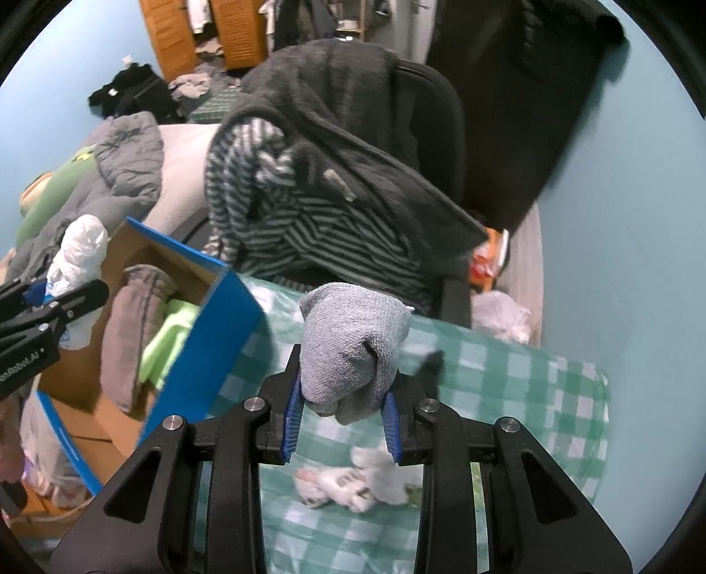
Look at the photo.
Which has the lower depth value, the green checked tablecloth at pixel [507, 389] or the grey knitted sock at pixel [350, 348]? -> The grey knitted sock is closer to the camera.
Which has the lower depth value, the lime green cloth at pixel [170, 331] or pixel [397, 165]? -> The lime green cloth at pixel [170, 331] is closer to the camera.
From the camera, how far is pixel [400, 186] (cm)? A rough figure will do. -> I'd estimate 37 centimetres.
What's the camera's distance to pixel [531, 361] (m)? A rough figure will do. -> The depth is 0.28 metres.
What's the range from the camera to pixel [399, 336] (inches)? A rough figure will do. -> Depth: 4 inches.
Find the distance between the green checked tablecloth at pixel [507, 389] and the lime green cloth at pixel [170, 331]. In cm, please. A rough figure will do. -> That's roughly 44 centimetres.
